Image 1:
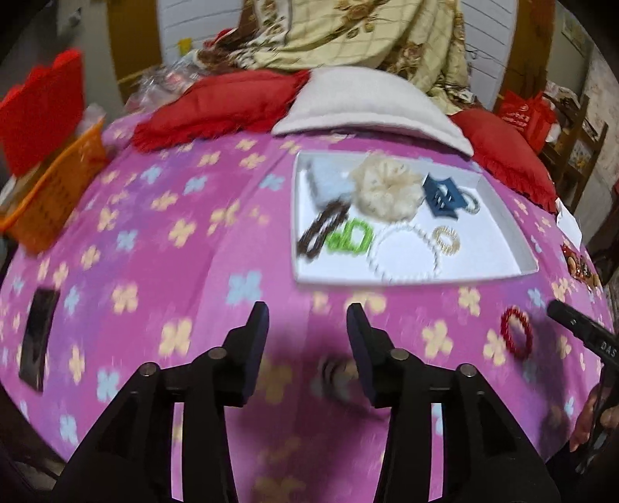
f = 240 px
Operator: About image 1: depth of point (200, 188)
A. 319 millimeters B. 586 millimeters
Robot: A
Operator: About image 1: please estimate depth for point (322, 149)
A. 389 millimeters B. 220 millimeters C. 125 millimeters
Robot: A
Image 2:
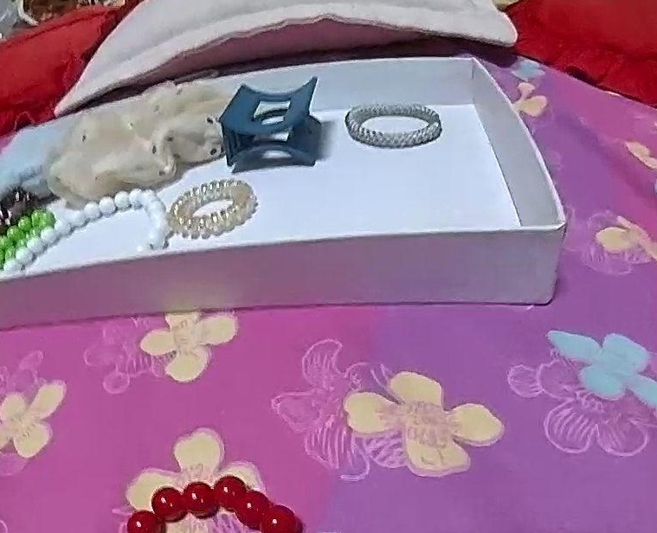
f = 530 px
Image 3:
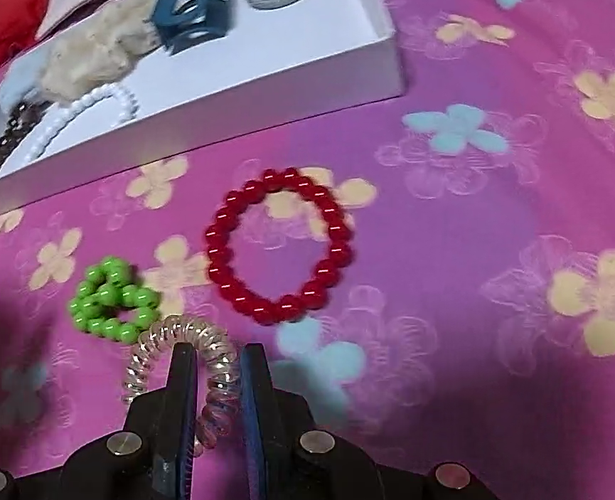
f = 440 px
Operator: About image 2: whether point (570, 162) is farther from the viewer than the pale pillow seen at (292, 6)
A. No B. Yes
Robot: A
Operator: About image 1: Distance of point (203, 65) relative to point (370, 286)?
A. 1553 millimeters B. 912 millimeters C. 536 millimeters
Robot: B
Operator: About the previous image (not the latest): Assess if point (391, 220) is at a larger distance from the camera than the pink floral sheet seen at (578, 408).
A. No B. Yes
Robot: B
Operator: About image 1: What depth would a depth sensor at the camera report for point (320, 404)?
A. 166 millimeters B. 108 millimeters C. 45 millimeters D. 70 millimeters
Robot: A
